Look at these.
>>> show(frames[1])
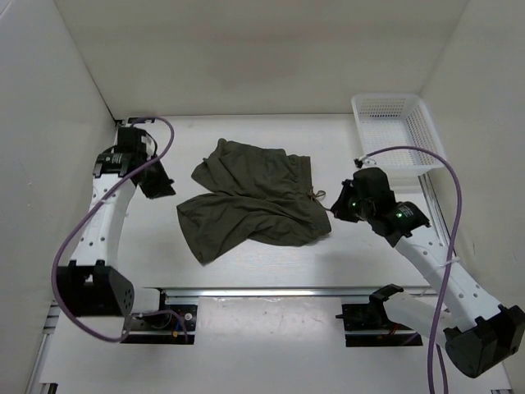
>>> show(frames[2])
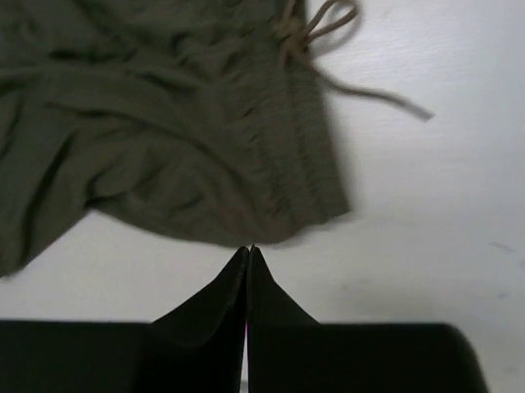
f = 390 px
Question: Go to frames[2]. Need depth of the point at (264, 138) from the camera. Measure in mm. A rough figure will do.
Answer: Its depth is about 276 millimeters.

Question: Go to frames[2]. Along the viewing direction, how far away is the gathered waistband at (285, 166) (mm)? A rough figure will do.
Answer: Roughly 275 millimeters from the viewpoint.

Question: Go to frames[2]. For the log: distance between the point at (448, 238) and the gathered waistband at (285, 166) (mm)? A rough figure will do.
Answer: Straight line: 133 millimeters.

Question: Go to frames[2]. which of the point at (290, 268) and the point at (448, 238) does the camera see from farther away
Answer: Probably the point at (290, 268).

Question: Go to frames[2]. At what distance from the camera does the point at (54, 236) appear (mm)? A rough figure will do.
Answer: About 409 millimeters.

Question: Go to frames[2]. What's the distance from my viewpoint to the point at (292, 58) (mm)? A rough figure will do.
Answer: About 297 millimeters from the camera.

